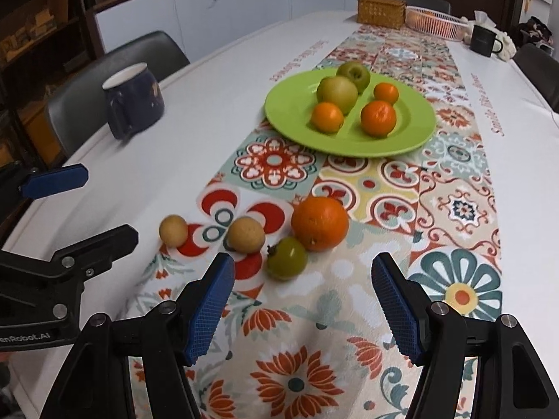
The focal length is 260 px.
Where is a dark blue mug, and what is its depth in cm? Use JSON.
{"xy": [132, 104], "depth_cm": 28.8}
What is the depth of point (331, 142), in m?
0.26
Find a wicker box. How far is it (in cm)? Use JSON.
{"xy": [381, 10], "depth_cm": 69.2}
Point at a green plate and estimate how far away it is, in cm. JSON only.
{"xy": [419, 133], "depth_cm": 26.5}
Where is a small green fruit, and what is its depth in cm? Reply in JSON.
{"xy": [287, 257], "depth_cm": 16.6}
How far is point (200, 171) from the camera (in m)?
0.26
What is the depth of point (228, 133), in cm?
30.4
